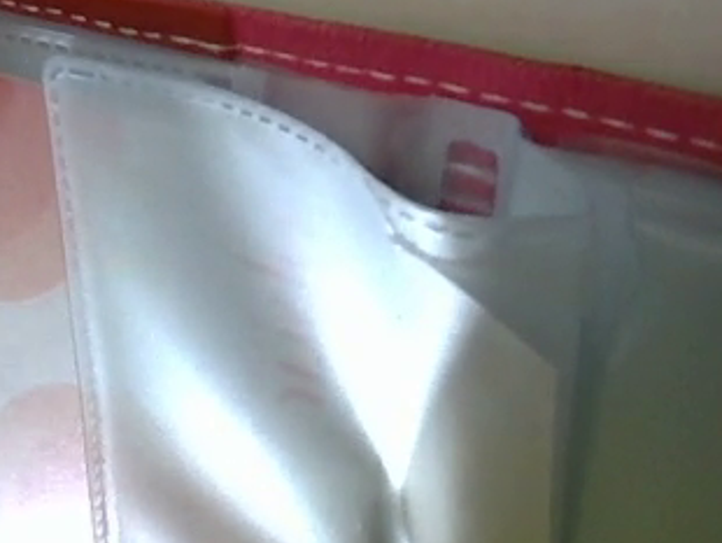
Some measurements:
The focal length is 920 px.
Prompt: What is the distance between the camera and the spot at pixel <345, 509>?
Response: 84 millimeters or so.

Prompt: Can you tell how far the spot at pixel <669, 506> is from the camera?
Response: 68 millimeters.

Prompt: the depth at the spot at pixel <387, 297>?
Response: I'd estimate 73 millimeters.

